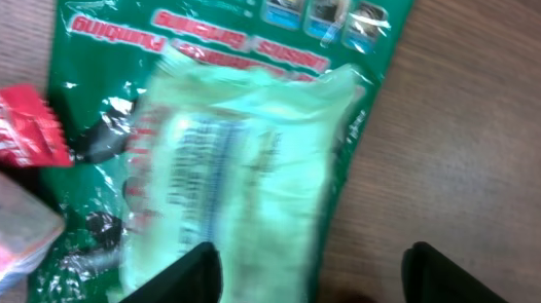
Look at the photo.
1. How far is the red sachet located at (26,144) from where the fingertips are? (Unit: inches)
about 4 in
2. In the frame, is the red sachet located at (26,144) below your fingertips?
no
